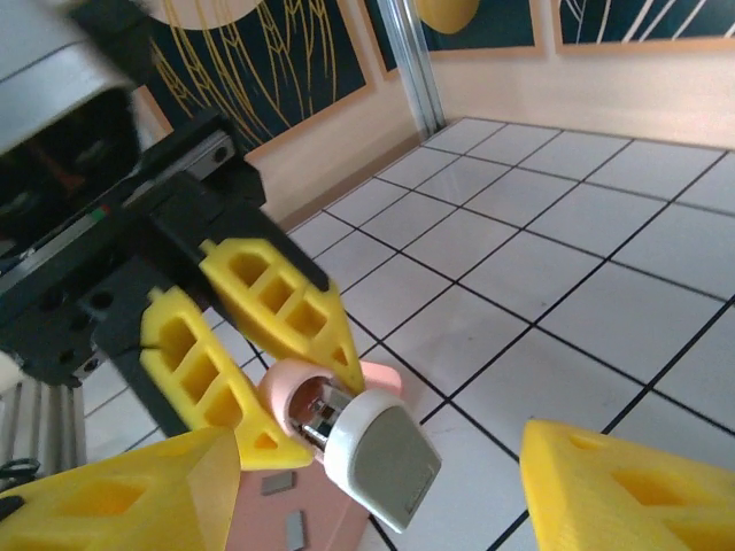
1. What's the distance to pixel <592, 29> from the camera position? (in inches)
20.1 inches
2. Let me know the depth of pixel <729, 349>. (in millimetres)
311 millimetres
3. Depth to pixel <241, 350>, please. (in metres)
0.506 metres
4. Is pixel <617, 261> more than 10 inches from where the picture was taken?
yes
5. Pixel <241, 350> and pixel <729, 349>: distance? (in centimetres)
43.8 centimetres
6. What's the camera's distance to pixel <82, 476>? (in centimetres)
7.0 centimetres
